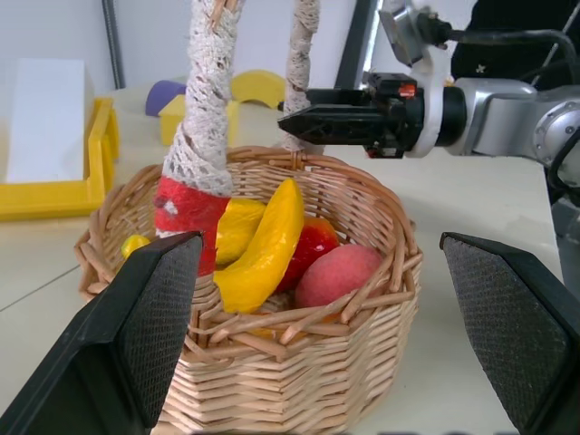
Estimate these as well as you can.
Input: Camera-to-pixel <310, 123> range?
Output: about 25.5cm
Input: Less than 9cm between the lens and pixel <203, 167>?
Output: no
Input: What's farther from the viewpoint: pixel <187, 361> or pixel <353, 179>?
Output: pixel <353, 179>
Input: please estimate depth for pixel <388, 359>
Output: about 20.5cm
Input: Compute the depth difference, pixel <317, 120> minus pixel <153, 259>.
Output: about 17.6cm
